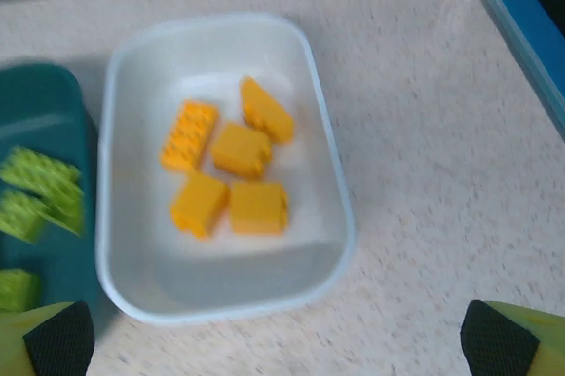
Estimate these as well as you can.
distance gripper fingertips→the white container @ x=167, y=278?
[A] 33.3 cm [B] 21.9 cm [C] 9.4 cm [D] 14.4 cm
[B]
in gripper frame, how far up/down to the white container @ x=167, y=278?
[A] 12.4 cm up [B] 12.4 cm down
[B]
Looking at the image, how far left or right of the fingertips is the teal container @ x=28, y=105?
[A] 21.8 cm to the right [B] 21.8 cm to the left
[B]
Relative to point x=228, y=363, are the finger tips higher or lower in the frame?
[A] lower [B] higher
[B]
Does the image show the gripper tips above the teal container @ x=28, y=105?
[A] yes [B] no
[B]
